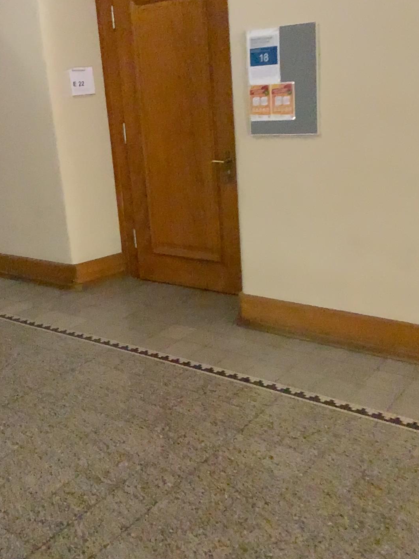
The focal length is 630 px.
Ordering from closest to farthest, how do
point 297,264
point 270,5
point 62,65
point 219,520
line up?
point 219,520, point 270,5, point 297,264, point 62,65

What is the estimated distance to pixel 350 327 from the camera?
3681mm

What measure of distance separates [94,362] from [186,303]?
3.55ft

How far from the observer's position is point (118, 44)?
15.4ft

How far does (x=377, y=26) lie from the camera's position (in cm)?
310

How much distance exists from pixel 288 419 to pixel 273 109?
1717 mm

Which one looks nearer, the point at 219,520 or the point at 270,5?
the point at 219,520

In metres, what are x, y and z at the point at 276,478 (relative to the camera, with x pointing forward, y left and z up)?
(2.59, -0.27, -0.79)

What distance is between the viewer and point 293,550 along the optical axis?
87.4 inches

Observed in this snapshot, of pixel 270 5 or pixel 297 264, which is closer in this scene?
pixel 270 5

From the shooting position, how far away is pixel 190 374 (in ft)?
11.6

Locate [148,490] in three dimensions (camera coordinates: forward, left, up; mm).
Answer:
(2566, 243, -835)

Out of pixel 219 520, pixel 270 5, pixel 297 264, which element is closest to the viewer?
pixel 219 520

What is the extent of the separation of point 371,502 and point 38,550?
1.22 m

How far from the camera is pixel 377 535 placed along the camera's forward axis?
226 cm

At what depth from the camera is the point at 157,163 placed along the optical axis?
4.85m

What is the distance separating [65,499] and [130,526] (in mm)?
327

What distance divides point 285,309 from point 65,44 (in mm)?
2605

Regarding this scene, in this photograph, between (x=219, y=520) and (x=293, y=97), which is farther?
(x=293, y=97)

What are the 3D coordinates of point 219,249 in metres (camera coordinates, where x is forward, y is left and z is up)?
(4.71, -0.08, 0.22)

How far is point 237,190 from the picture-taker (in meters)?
3.90

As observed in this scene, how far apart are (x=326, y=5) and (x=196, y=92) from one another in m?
1.42

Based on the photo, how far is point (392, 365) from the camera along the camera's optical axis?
3.45m
